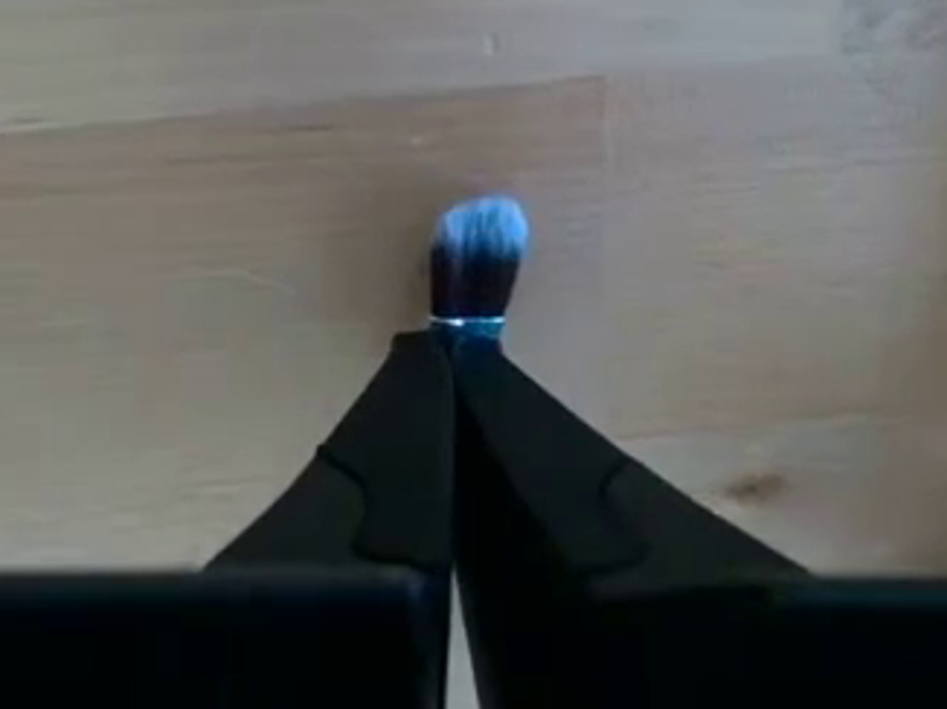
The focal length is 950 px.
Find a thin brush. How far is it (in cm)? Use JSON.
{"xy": [477, 239], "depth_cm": 10.2}
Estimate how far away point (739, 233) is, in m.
0.104
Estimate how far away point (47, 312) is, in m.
0.104
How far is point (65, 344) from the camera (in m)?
0.105
